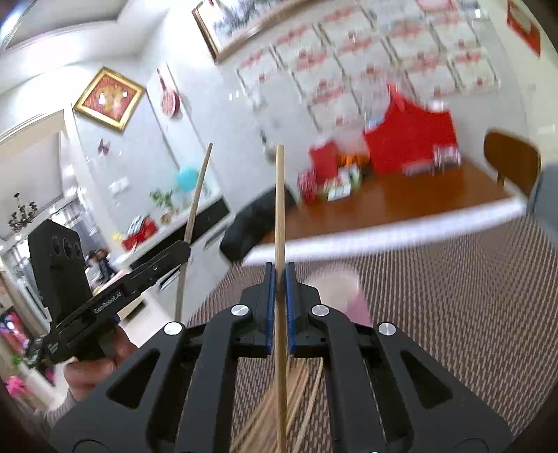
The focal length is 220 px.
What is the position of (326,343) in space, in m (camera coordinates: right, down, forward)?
(0.017, 0.046, 0.066)

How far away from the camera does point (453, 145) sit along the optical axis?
0.63 m

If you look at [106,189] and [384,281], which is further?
[106,189]

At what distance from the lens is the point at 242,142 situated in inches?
51.27

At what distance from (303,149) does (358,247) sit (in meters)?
0.81

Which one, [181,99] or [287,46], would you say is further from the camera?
[181,99]

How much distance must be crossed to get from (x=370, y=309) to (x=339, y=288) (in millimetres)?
113

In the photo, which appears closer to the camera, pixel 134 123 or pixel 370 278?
pixel 370 278

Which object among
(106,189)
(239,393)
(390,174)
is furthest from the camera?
(106,189)

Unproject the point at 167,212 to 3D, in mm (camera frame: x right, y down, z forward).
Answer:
(-696, -15, 1207)

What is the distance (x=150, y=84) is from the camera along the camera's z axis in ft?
4.34

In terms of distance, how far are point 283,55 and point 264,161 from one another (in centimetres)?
65.7

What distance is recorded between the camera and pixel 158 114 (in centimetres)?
144.6

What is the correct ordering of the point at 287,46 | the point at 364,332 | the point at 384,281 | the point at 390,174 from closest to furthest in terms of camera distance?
1. the point at 364,332
2. the point at 384,281
3. the point at 390,174
4. the point at 287,46

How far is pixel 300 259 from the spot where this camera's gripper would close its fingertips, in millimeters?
425

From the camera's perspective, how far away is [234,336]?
0.221 feet

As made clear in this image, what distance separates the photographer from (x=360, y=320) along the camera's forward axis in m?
0.24

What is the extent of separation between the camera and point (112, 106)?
1.11 meters

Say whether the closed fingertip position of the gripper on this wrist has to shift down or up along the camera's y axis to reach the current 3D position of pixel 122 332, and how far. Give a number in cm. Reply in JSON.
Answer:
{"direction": "down", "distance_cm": 8.2}

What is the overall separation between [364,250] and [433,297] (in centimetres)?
21.2

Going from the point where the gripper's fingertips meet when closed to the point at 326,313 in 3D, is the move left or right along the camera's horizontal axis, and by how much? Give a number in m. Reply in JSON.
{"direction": "right", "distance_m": 0.017}

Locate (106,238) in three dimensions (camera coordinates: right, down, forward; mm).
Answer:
(-1298, 178, 1209)

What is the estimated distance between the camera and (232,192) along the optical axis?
1.54 metres

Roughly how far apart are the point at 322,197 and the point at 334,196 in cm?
7.7

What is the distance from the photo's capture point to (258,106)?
1.13 metres

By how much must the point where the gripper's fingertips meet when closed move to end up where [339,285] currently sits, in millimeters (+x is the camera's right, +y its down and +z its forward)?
(75, 53, 127)

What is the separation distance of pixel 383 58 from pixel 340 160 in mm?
583
